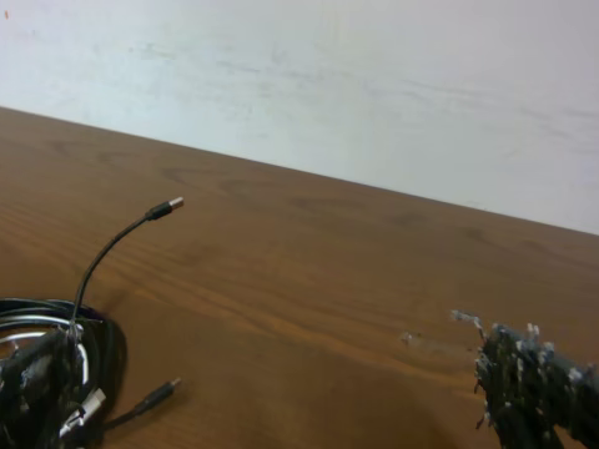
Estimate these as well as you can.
At what distance from the camera does the spot at pixel (397, 23) appear? Use millimeters. 515 millimeters
Any idea how far the spot at pixel (6, 183) is from the spot at pixel (427, 155)? Use millimeters. 559 millimeters
how far away is the spot at pixel (31, 237) from the camera in this shot
Use millimeters. 395 millimeters
distance camera the spot at pixel (92, 43)
Use millimeters. 624 millimeters
